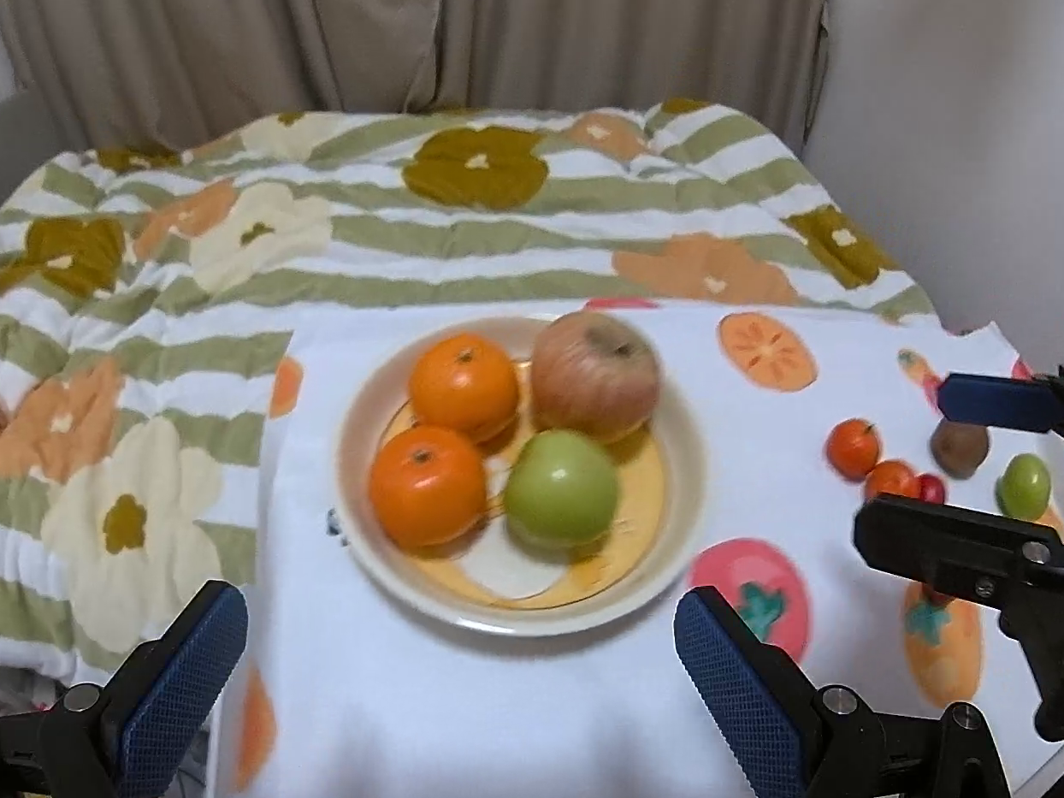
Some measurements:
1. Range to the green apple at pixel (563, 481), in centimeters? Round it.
23 cm
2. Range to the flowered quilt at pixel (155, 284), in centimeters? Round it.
72 cm
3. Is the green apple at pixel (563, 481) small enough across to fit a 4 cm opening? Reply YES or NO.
NO
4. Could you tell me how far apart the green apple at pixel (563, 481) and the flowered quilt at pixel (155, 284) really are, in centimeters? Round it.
78 cm
